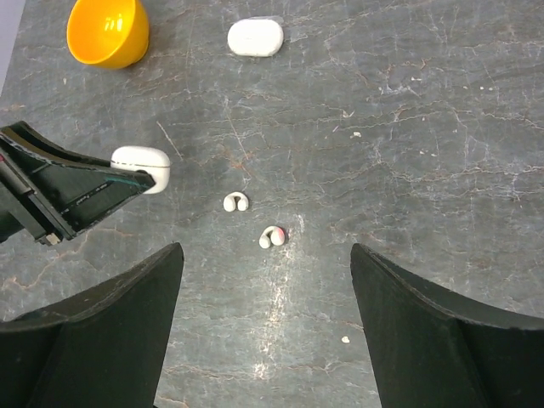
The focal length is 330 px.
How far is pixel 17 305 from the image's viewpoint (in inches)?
19.19

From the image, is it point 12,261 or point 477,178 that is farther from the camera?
point 12,261

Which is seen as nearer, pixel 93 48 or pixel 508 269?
pixel 508 269

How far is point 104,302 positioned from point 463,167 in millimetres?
313

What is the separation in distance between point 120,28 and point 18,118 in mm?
250

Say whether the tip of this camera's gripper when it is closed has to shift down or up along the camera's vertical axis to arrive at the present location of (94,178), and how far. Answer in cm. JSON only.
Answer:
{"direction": "up", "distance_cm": 4.3}

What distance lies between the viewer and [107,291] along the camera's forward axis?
91 mm

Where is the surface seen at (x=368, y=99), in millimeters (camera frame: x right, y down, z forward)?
(100, -108, 338)

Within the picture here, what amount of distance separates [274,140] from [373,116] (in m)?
0.11

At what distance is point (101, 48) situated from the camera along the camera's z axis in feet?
1.45

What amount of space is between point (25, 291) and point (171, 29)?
0.43m

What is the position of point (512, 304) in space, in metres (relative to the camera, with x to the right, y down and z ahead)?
(0.203, 0.084, 0.276)

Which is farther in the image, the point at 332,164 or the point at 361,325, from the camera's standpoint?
the point at 332,164

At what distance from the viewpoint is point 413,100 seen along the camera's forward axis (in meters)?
0.32

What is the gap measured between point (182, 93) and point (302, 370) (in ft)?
1.15

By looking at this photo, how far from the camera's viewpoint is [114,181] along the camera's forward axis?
0.971 feet

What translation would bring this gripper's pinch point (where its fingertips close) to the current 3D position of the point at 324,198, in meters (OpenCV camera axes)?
(0.057, -0.027, 0.194)

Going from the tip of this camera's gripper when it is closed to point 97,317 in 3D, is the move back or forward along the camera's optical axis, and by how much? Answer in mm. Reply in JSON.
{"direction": "back", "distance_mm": 73}

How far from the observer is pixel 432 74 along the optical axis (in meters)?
0.32

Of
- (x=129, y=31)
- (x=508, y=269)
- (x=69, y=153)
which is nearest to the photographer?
(x=508, y=269)

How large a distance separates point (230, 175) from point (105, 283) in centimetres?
29.1

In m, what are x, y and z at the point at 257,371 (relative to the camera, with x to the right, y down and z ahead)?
(-0.014, 0.176, 0.347)

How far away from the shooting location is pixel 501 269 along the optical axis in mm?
281

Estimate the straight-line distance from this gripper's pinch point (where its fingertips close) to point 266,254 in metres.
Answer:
0.21

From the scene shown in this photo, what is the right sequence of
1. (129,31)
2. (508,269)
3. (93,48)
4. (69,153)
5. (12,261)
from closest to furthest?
1. (508,269)
2. (69,153)
3. (129,31)
4. (93,48)
5. (12,261)

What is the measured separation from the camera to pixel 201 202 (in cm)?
39.4

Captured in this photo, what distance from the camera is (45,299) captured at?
468 millimetres
